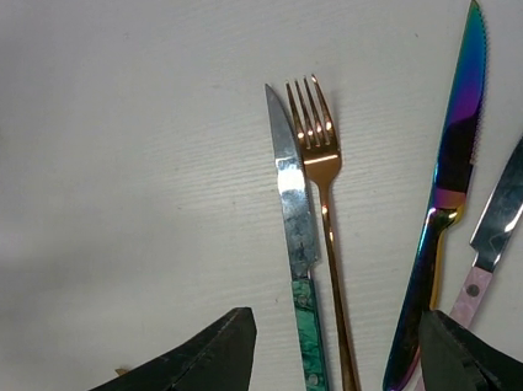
**Question:** If only the left half of the picture were kept, would the pink handle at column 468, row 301 be cropped out?
Options: yes | no
**Answer:** yes

**Question:** In image coordinates where y increases downward, which object has the bigger y value: the pink handle or the rainbow knife at column 459, row 130?
Options: the rainbow knife | the pink handle
**Answer:** the pink handle

**Question:** If the teal-handled knife at column 295, row 207 were packed so it is in the same image column as the pink handle, would that mean pushing it left?
Options: no | yes
**Answer:** no

